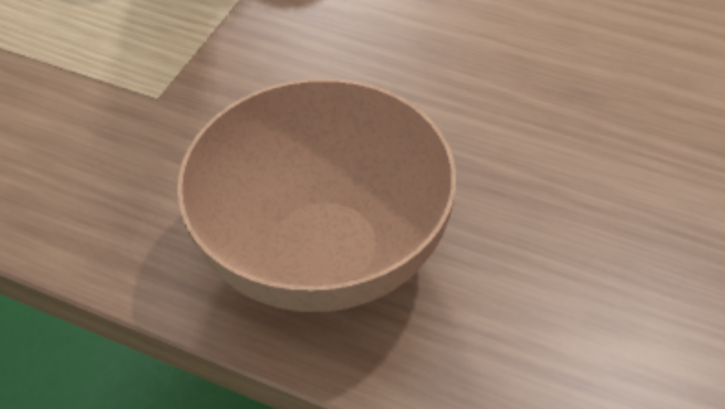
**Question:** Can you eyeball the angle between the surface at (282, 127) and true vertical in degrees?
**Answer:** 26

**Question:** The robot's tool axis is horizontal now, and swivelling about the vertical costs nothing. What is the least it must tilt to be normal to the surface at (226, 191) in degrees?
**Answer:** 38

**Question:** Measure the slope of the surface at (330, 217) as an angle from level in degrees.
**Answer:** 0

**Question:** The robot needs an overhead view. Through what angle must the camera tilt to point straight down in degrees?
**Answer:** 39

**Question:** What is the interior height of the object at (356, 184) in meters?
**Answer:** 0.063

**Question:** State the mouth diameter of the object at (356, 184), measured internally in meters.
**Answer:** 0.145

